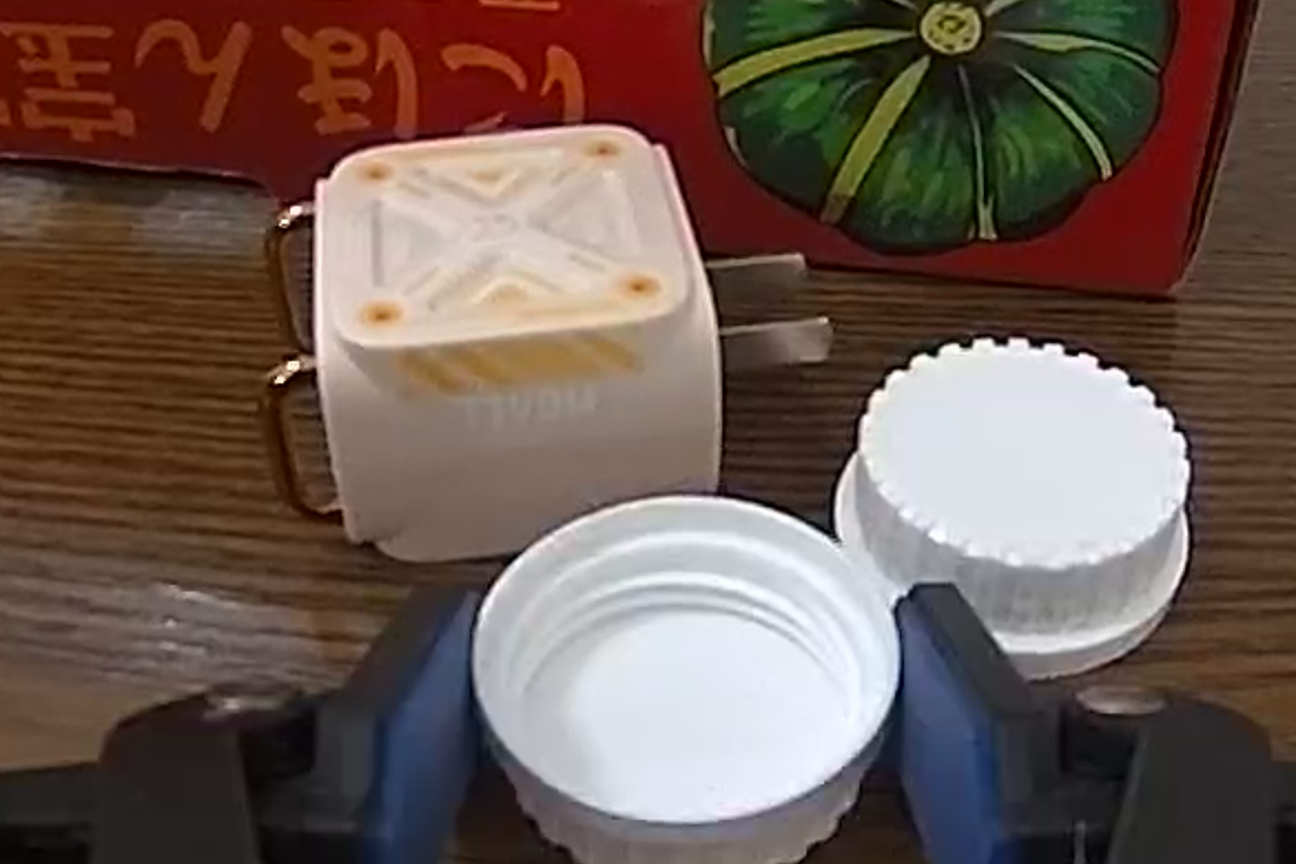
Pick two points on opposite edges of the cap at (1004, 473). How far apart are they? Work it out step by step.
Real span ≈ 4.0 cm
Edges: (882, 386), (1174, 594)
Span in pixels = √((1174 − 882)² + (594 − 386)²) = 359 px
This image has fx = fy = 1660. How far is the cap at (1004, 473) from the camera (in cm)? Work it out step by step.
Depth = focal length × real span ÷ span in pixels = 1660 × 4.0 ÷ 359 = 18.5 cm
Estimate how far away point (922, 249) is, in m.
0.223
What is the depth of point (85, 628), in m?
0.175
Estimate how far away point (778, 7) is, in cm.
20.3
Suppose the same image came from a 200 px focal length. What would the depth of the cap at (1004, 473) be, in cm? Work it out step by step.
Depth = focal length × real span ÷ span in pixels = 200 × 4.0 ÷ 359 = 2.2 cm
